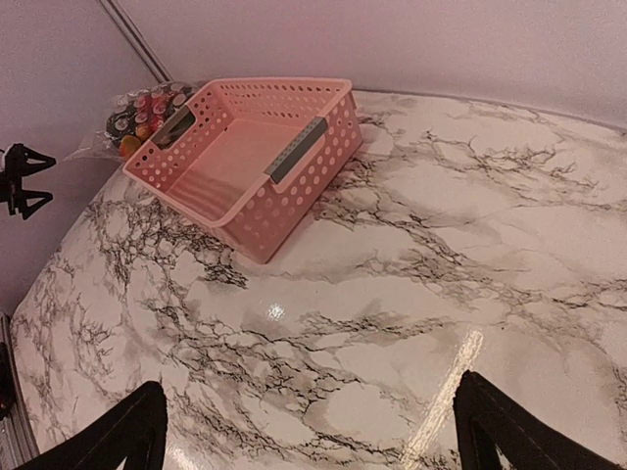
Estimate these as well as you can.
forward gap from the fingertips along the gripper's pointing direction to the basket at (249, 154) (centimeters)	40.9
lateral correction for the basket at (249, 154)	left
